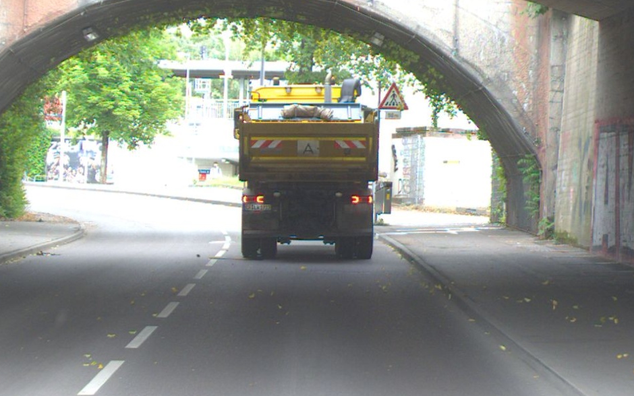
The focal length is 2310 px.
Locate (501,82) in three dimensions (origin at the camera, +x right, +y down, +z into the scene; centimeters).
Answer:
(409, -255, 5134)

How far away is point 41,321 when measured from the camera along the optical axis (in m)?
24.7

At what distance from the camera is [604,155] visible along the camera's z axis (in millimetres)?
46186

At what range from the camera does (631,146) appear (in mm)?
40834

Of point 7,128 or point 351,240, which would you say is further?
point 7,128

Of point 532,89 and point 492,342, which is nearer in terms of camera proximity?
point 492,342

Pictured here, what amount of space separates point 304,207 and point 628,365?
2370 cm

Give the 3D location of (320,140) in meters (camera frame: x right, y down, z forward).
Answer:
(0.05, -1.04, 41.81)

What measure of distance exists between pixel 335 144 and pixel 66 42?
13.8 meters

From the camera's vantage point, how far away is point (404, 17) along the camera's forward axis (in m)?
51.6

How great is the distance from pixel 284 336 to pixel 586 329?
3065 millimetres

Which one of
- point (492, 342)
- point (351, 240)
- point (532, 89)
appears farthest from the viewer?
point (532, 89)

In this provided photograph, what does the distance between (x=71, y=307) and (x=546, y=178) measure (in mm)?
25837

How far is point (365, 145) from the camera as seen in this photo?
1649 inches

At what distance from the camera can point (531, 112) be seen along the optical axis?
51330 mm

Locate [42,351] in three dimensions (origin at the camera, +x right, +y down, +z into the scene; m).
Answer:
(-2.47, 1.37, 20.78)

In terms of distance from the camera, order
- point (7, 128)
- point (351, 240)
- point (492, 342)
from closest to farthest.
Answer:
1. point (492, 342)
2. point (351, 240)
3. point (7, 128)

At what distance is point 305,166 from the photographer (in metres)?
41.8

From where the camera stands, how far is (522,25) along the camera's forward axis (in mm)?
51317

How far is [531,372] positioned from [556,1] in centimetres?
2307

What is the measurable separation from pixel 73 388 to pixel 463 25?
34741mm

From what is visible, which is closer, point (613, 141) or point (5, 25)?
point (613, 141)

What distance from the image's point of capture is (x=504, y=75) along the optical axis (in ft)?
168
